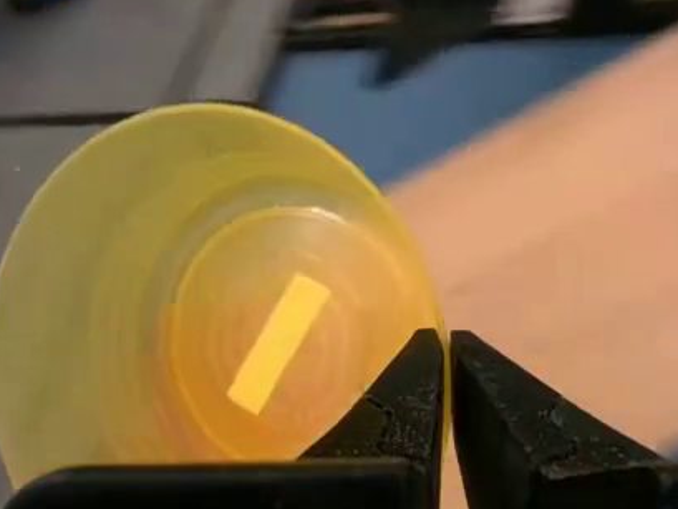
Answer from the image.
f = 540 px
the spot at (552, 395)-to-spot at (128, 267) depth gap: 3.0 inches
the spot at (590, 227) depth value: 10.7 inches
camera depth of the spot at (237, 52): 81.9 inches
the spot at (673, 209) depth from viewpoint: 10.1 inches
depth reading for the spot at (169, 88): 85.3 inches
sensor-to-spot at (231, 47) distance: 83.2 inches
